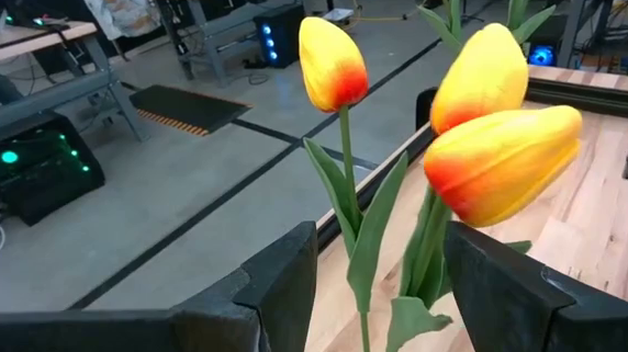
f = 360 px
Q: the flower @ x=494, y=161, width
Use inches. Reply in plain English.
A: Maybe 1.2 inches.
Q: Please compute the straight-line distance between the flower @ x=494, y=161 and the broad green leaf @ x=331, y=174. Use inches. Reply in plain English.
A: Around 3.7 inches, point to point.
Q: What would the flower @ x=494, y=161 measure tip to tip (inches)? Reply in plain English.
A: Somewhere around 1.8 inches.
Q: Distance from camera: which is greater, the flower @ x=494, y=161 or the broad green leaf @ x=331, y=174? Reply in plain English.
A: Farther: the broad green leaf
